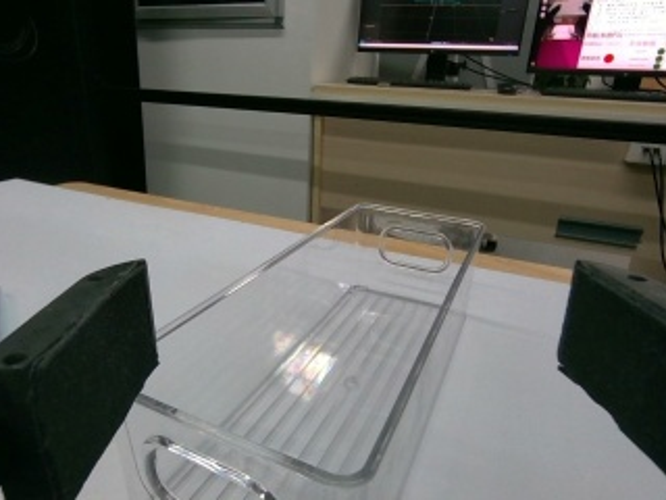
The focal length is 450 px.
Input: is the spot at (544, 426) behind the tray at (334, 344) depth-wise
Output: no
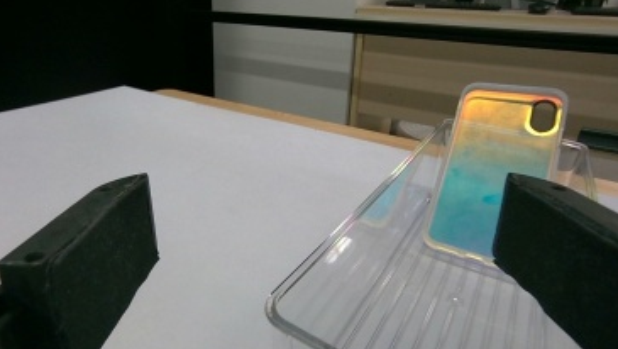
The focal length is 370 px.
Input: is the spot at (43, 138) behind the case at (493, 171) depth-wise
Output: yes
